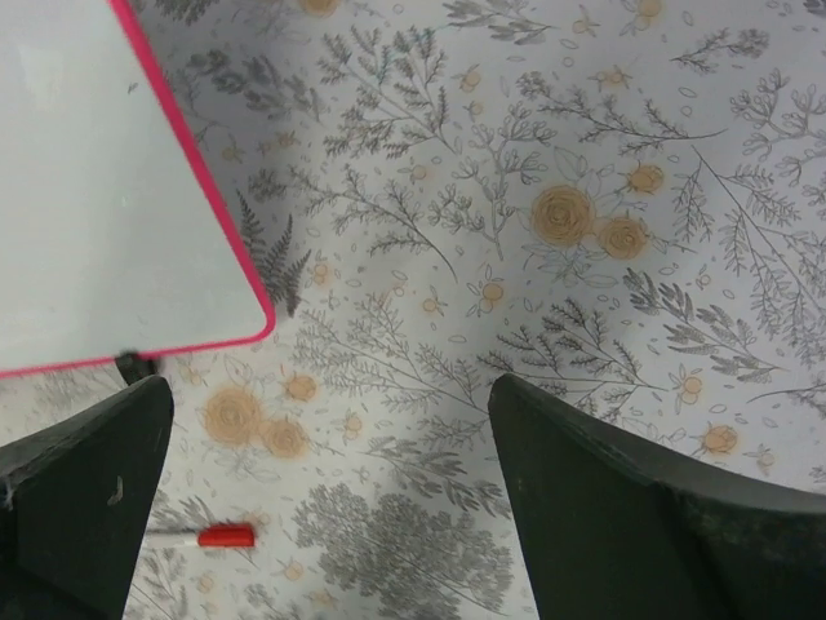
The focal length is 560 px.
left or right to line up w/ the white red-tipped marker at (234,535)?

left

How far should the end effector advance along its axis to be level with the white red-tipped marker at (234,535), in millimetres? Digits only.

55

